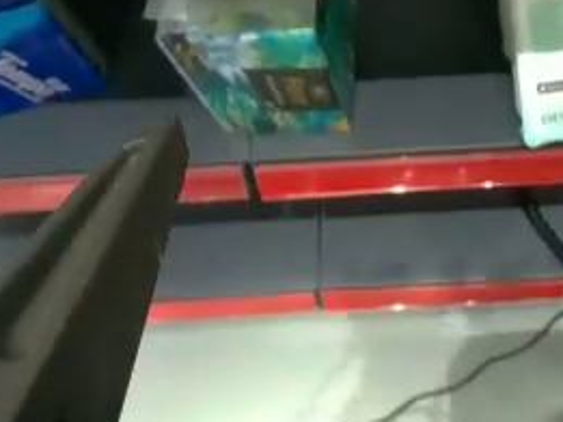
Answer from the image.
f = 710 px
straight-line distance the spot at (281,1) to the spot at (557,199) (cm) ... 64.2
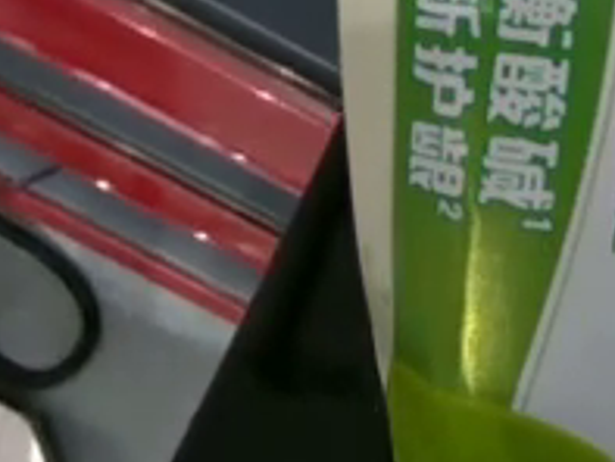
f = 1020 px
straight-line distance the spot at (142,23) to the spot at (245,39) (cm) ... 2.8
